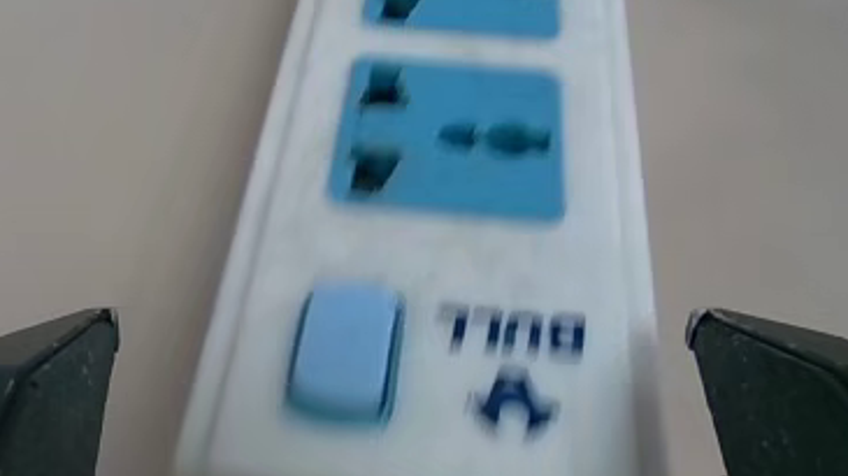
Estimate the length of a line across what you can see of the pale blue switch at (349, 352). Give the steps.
Real size ≈ 1.2 cm
Endpoints: (296, 345), (395, 358)
Size in the image = √((395 − 296)² + (358 − 345)²) = 100 px
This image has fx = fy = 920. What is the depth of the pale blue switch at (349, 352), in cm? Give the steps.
Distance from the camera = focal length × real size ÷ size in the image = 920 × 1.2 ÷ 100 = 11.0 cm
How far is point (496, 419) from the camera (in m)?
0.104
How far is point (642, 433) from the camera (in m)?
0.103
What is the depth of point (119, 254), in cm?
16.8
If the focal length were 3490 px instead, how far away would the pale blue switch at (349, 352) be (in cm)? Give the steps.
Distance from the camera = focal length × real size ÷ size in the image = 3490 × 1.2 ÷ 100 = 41.9 cm
